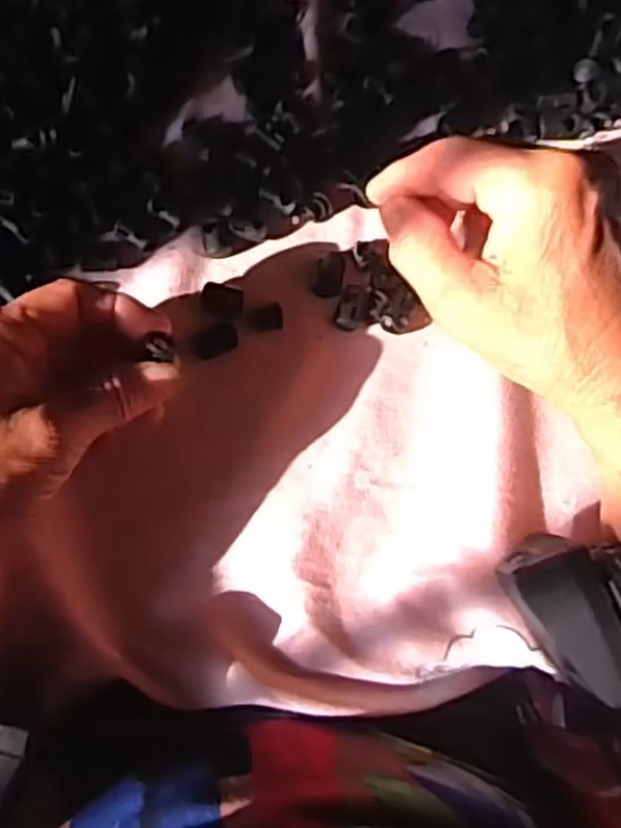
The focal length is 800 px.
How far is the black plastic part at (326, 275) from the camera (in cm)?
38.0
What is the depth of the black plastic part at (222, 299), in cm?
37.8
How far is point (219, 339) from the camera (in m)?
0.372
